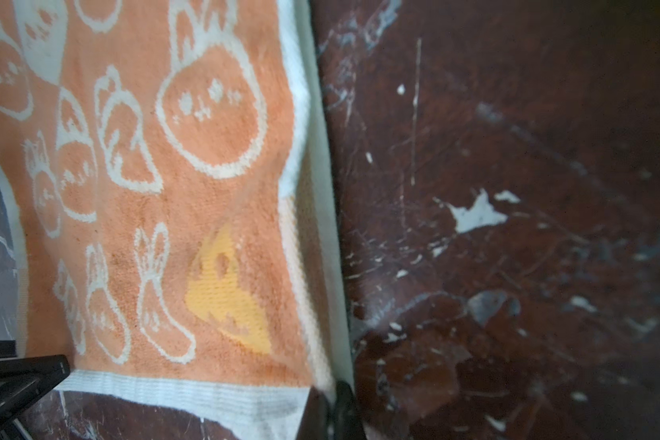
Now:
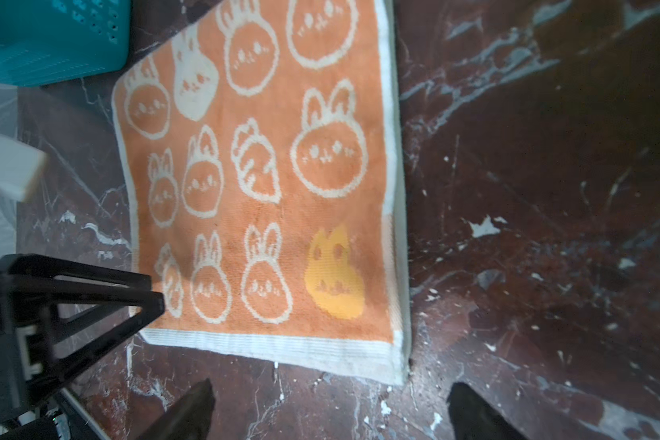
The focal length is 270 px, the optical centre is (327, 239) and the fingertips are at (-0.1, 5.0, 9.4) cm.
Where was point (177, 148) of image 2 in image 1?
[46, 127]
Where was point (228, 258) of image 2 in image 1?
[116, 277]
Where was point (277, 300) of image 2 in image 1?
[173, 335]
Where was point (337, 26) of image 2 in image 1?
out of view
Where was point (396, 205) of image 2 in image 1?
[308, 180]
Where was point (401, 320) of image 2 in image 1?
[330, 377]
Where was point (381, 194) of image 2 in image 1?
[283, 163]
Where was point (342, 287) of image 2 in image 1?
[236, 325]
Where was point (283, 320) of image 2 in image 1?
[190, 359]
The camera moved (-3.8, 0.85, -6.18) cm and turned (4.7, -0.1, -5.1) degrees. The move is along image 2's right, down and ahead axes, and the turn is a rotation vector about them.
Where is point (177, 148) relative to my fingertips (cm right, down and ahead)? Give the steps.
Same point in image 1: (46, 127)
Lens distortion: small
Without the rotation = (46, 127) rotated by (-4.7, 0.1, 5.1) degrees = (66, 129)
Shift in x = 66 − 177 = -111 px
Pixels from centre = 66 − 327 = -261 px
Depth = (focal length × move right − pixels from centre × move ahead) / shift = (270 × (-3.8) − (-261) × (-6.18)) / (-111) = (-1026 − 1612.98) / (-111) = -2638.98 / (-111) = 23.8 cm
Right of the camera ≈ -13.2 cm
Down from the camera ≈ -7.6 cm
From the fingertips = (right, down, depth) − fingertips = (-13.2, -7.6, 23.8) − (-0.1, 5.0, 9.4) = (-13.1, -12.6, 14.4) cm
Between the fingers? no
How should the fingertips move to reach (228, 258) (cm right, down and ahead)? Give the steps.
Same point in image 1: (116, 277)
Lens distortion: small
Without the rotation = (116, 277) rotated by (-4.7, 0.1, 5.1) degrees = (111, 281)
Shift in x = 111 − 228 = -117 px
Pixels from centre = 111 − 327 = -216 px
Depth = (focal length × move right − pixels from centre × move ahead) / shift = (270 × (-3.8) − (-216) × (-6.18)) / (-117) = (-1026 − 1334.88) / (-117) = -2360.88 / (-117) = 20.2 cm
Right of the camera = (x − centre x) × depth / focal length = (228 − 327) × 20.2 / 270 = -7.4 cm
Down from the camera = (y − centre y) × depth / focal length = (258 − 239) × 20.2 / 270 = 1.4 cm
From the fingertips = (right, down, depth) − fingertips = (-7.4, 1.4, 20.2) − (-0.1, 5.0, 9.4) = (-7.3, -3.6, 10.8) cm
Between the fingers? no
